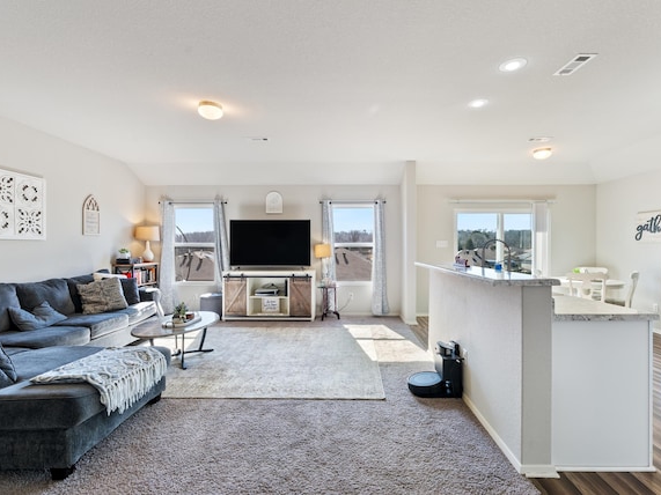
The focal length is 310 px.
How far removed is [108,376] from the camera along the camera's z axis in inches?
78.2

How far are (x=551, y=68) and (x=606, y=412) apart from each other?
241 centimetres

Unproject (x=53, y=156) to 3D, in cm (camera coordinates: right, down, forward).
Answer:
(-348, -114, 403)

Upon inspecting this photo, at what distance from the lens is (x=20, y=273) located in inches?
142

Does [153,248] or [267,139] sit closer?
[267,139]

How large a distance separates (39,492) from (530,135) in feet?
17.5

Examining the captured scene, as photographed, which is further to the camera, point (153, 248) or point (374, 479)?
point (153, 248)

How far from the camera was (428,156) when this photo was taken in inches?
188

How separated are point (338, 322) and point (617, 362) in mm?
3780

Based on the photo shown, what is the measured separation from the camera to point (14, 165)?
3.57m

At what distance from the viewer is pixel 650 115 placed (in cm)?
315

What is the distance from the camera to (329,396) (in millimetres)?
2621

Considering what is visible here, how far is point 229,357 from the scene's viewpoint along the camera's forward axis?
3553 mm

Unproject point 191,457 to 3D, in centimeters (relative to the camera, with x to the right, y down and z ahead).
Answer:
(-84, 128, 191)

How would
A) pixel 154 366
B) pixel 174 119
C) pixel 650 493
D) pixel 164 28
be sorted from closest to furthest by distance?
1. pixel 650 493
2. pixel 164 28
3. pixel 154 366
4. pixel 174 119

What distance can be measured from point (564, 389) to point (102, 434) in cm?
281

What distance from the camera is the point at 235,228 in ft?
18.3

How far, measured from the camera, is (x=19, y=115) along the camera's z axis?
11.1ft

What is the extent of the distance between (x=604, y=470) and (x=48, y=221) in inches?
226

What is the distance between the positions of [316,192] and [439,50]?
12.2 feet

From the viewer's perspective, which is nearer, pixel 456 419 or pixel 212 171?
pixel 456 419

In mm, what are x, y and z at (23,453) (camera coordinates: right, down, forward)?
(-1682, 1136, 1764)

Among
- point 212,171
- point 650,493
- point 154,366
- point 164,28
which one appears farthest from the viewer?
point 212,171
